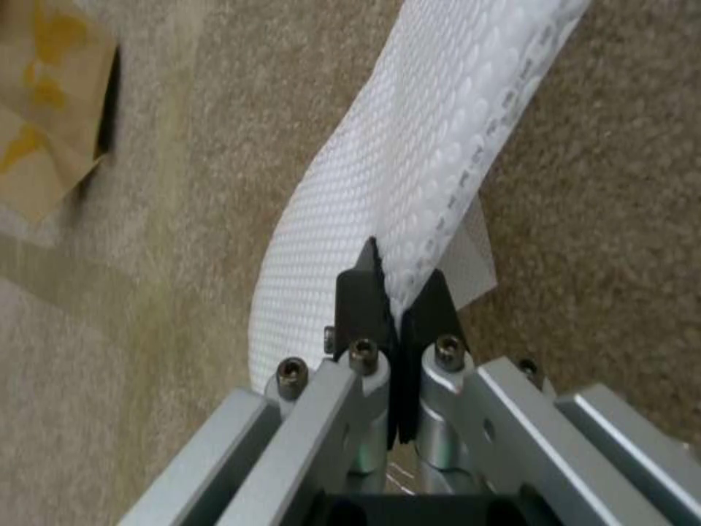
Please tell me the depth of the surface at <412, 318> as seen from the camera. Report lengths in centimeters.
10.5 cm
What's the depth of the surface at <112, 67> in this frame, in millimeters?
295 mm
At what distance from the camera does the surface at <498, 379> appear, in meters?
0.077 m
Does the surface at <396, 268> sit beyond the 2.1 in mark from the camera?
Yes
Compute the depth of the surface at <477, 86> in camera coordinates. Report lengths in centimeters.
8.7 cm
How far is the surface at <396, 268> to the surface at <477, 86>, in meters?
0.045 m
